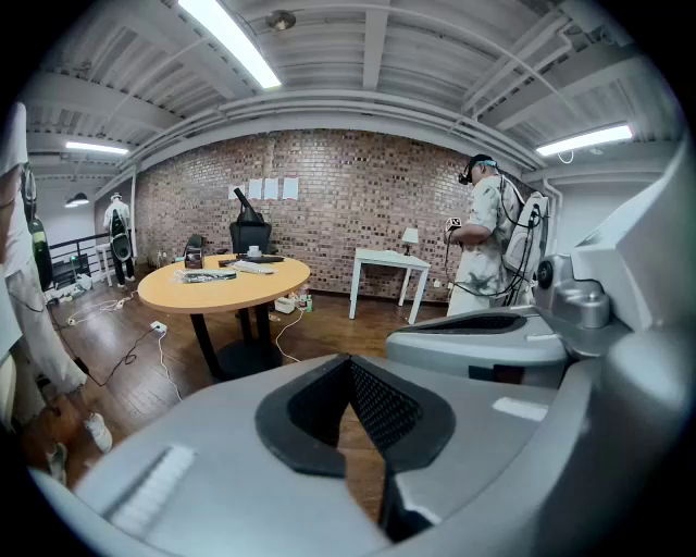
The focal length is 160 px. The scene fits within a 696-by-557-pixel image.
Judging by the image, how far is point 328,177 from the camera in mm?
2018

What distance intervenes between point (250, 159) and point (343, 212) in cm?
165.7

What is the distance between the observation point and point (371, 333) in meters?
1.683

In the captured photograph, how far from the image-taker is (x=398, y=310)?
2.239 m

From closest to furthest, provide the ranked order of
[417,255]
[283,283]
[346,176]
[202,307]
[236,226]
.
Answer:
[202,307], [283,283], [236,226], [346,176], [417,255]

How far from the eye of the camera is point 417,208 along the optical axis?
2.085 m

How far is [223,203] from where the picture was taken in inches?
83.64

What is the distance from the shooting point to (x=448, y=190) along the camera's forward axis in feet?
6.523

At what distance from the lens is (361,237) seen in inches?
87.55

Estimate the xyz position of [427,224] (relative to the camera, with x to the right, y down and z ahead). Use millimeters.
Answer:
(1160, -723, 2139)

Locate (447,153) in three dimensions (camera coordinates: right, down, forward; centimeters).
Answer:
(146.8, -176.7, 183.1)

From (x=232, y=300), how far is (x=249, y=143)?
8.902 ft

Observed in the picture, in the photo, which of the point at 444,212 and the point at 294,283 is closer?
the point at 294,283

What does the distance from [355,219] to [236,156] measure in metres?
2.132

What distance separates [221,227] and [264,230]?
1.035 meters

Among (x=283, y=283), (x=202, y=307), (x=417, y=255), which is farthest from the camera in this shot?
(x=417, y=255)

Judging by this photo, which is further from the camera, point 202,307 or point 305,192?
point 305,192

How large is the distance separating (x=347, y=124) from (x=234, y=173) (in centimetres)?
182.5

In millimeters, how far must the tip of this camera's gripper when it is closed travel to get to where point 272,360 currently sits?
1347

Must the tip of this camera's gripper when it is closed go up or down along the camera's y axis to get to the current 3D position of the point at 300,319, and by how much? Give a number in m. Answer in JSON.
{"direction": "down", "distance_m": 0.455}

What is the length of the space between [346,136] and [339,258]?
172.7cm

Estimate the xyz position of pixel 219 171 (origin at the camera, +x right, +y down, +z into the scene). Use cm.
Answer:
(-205.1, -167.7, 197.2)

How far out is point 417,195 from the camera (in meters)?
2.035

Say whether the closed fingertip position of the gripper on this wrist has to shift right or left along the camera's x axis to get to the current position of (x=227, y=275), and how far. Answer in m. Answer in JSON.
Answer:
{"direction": "left", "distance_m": 0.587}

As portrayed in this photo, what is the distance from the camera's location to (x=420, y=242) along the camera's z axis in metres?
2.210

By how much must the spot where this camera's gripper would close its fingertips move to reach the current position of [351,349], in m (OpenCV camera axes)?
(0.040, 0.630, 1.309)

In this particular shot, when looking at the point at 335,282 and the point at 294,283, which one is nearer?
the point at 294,283
